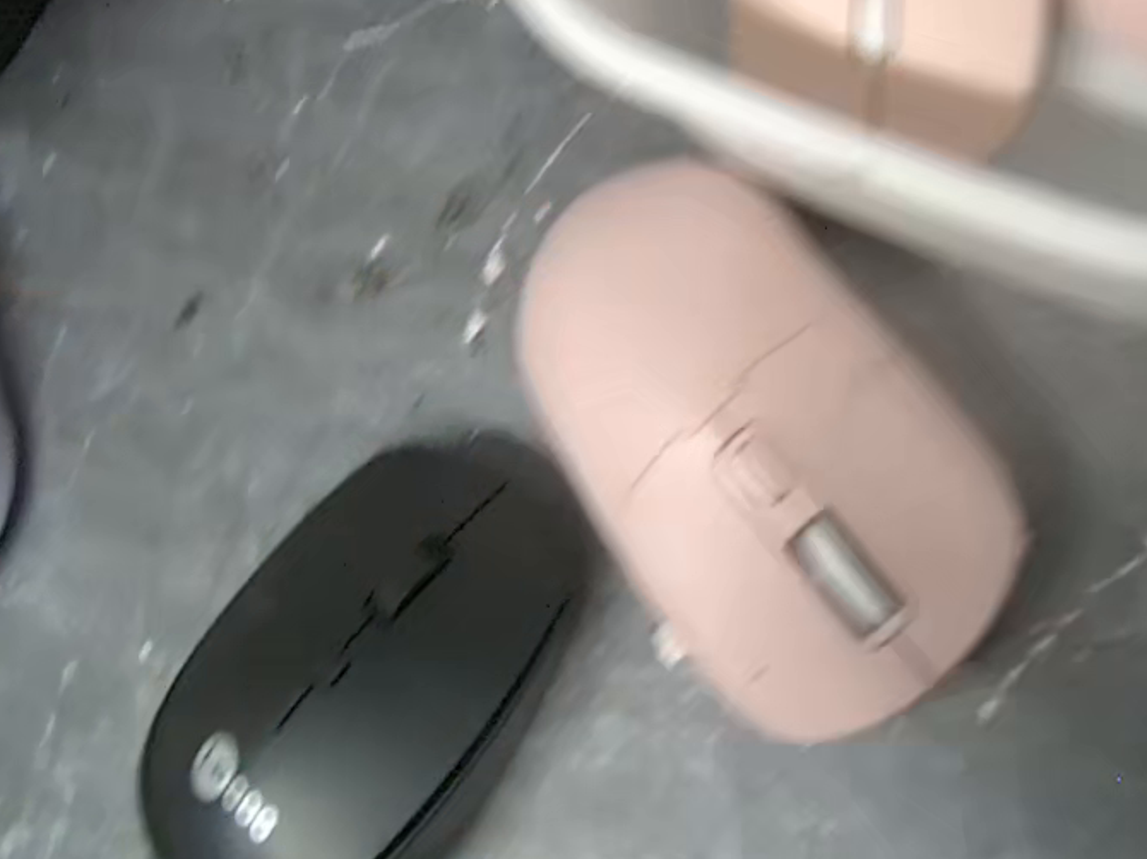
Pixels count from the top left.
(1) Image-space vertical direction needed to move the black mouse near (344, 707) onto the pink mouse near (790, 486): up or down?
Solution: Up
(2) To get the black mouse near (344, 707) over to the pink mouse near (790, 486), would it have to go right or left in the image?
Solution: Right
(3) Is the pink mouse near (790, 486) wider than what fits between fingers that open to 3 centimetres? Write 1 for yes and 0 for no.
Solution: 1
